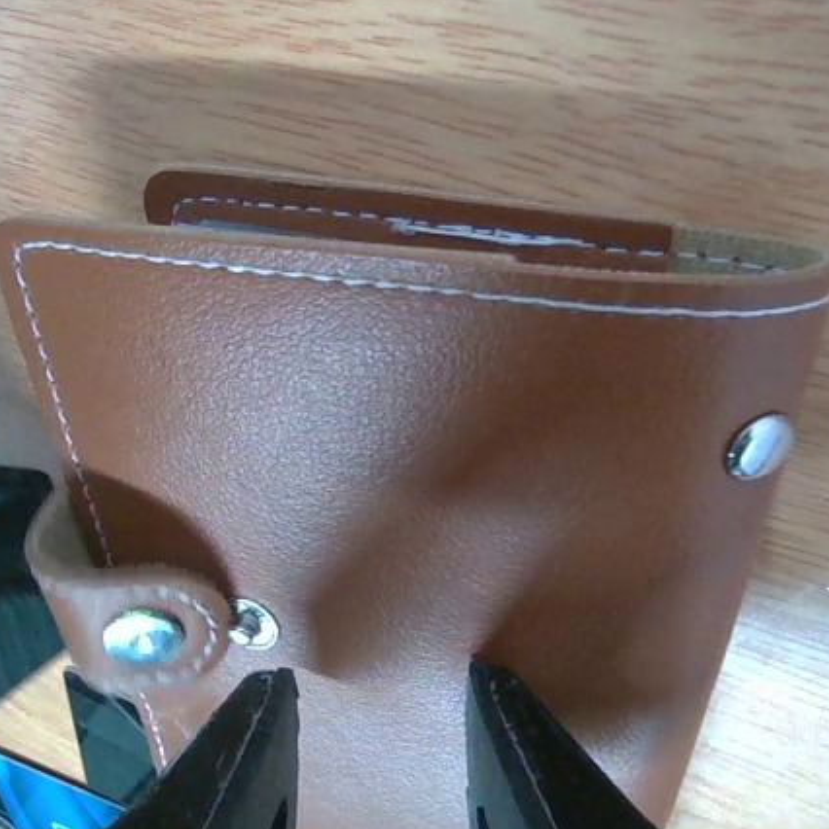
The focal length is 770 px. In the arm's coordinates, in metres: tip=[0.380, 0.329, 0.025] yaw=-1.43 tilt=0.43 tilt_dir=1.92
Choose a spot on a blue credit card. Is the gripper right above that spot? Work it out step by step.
Blue credit card: at (57, 814)
Where the gripper would land: (393, 690)
Gap right in the picture ≈ -0.103 m
Gap up in the picture ≈ -0.111 m
Picture right, in the arm's axes = (cos(yaw), sin(yaw)) = (cos(-1.43), sin(-1.43)) = (0.140, -0.990)
Picture up, in the arm's axes = (-sin(yaw), cos(yaw)) = (0.990, 0.140)
Move = gap right × picture right + gap up × picture up = -0.103 × (0.140, -0.990) + (-0.111) × (0.990, 0.140) = (-0.124, 0.086) m
Goal = tip + move = (0.380, 0.329) + (-0.124, 0.086) = (0.256, 0.415) m
Distance to move = √((-0.124)² + 0.086²) = 0.151 m
Lined up (within 0.02 m)? 0.151 ≥ 0.02, so no
